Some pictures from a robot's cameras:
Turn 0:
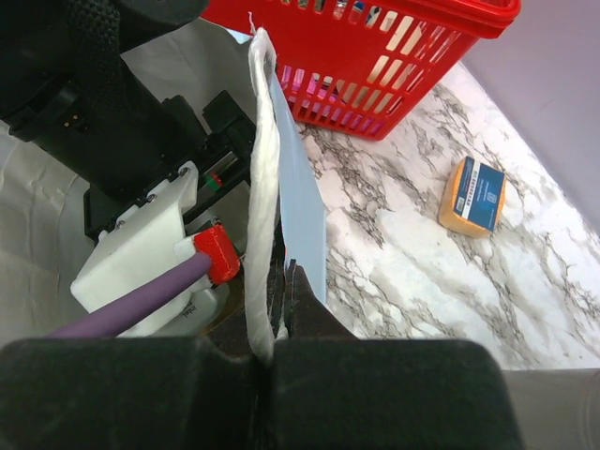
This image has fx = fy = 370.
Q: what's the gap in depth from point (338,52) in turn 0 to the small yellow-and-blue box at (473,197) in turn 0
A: 10.8 centimetres
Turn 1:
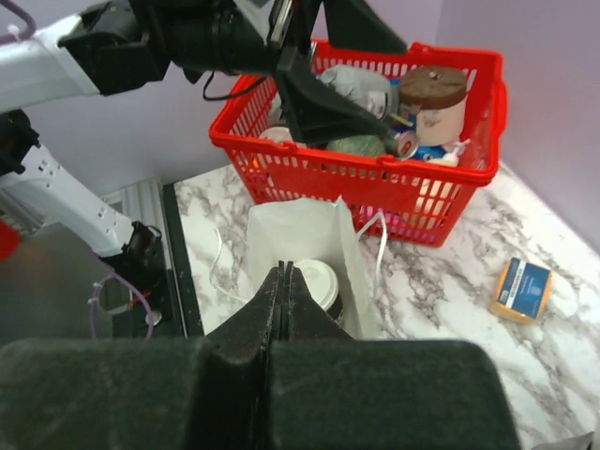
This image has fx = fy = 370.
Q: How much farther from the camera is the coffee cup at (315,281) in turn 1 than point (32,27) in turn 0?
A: 41.1 centimetres
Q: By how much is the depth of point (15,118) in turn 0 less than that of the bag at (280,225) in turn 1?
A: 33.9 centimetres
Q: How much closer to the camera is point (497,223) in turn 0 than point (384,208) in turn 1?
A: 11.1 centimetres
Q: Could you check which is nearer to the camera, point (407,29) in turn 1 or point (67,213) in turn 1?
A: point (67,213) in turn 1
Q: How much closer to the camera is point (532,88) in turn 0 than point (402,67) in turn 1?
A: 16.6 centimetres
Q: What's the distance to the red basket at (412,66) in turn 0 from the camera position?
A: 38.7 centimetres
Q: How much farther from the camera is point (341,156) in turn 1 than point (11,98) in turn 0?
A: 40.1 centimetres
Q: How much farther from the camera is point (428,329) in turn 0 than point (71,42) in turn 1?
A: 12.8 centimetres
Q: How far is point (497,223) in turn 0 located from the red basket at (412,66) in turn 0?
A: 26.8 centimetres
